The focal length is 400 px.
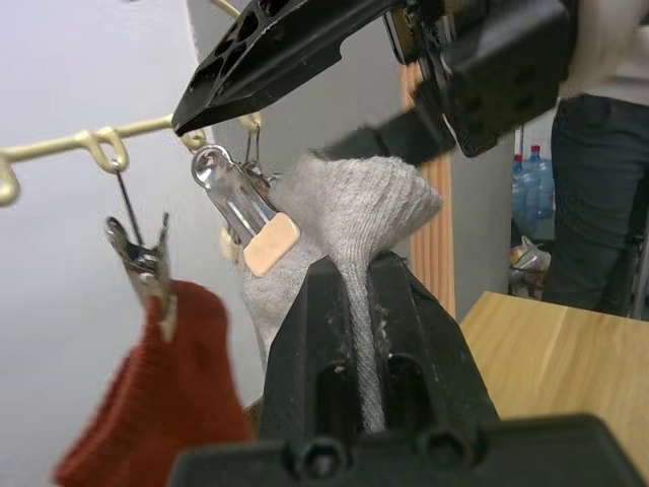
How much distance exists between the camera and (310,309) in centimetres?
7.6

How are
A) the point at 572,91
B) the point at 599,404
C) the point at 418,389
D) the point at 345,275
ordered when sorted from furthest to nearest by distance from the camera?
the point at 599,404
the point at 572,91
the point at 345,275
the point at 418,389

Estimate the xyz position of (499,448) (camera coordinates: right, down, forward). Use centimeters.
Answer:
(2.0, 2.4, 4.5)

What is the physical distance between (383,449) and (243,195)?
3.93 inches

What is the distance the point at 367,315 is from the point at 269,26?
7.8cm

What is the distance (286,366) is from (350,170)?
2.08 inches

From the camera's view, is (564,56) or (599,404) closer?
(564,56)

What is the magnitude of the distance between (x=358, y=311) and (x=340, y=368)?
2.0cm

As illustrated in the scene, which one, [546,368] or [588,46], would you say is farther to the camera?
[546,368]

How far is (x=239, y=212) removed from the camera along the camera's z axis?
133 millimetres

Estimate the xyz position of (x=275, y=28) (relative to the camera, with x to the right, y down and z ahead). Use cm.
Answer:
(-1.3, -5.6, 10.4)

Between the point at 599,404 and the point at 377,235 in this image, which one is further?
the point at 599,404

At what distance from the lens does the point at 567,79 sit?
121 mm

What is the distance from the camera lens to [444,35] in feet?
0.374

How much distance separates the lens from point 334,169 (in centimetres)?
10.5

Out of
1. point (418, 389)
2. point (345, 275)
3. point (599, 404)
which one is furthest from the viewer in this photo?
point (599, 404)

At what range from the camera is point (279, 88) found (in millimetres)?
123

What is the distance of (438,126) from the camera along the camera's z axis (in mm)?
140

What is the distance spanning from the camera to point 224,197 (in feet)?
0.453

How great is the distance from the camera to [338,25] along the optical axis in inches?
4.19

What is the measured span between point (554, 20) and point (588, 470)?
0.107 meters

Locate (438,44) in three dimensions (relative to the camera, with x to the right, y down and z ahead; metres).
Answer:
(0.035, -0.060, 0.121)
